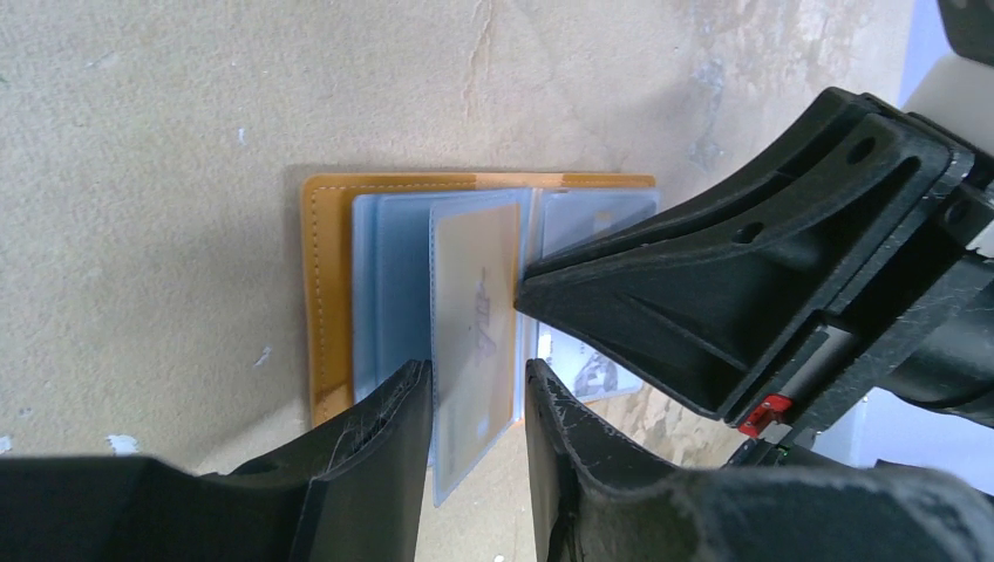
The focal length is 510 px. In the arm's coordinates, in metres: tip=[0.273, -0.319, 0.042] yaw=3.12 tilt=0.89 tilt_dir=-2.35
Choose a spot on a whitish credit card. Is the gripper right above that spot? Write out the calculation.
Whitish credit card: pixel (592, 372)
Where the gripper would land: (455, 359)
Error right in the image: about 0.092 m
Error up in the image: about -0.035 m
Image right, in the arm's axes = (cos(yaw), sin(yaw)) = (cos(3.12), sin(3.12)) = (-1.000, 0.022)
Image up, in the arm's axes = (-sin(yaw), cos(yaw)) = (-0.022, -1.000)
Move = error right * image right + error up * image up = 0.092 * (-1.000, 0.022) + (-0.035) * (-0.022, -1.000) = (-0.091, 0.037) m
Goal = tip + move = (0.273, -0.319) + (-0.091, 0.037) = (0.182, -0.282) m
Distance to move = sqrt((-0.091)^2 + 0.037^2) = 0.098 m
Lined up (within 0.02 m)? 0.098 >= 0.02, so no
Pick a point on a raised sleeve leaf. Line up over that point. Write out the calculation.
Raised sleeve leaf: pixel (475, 294)
Where the gripper would land: (455, 359)
Error right in the image: about 0.011 m
Error up in the image: about 0.019 m
Image right, in the arm's axes = (cos(yaw), sin(yaw)) = (cos(3.12), sin(3.12)) = (-1.000, 0.022)
Image up, in the arm's axes = (-sin(yaw), cos(yaw)) = (-0.022, -1.000)
Move = error right * image right + error up * image up = 0.011 * (-1.000, 0.022) + 0.019 * (-0.022, -1.000) = (-0.011, -0.019) m
Goal = tip + move = (0.273, -0.319) + (-0.011, -0.019) = (0.262, -0.338) m
Distance to move = sqrt((-0.011)^2 + (-0.019)^2) = 0.022 m
Lined up already (within 0.02 m)? 0.022 >= 0.02, so no
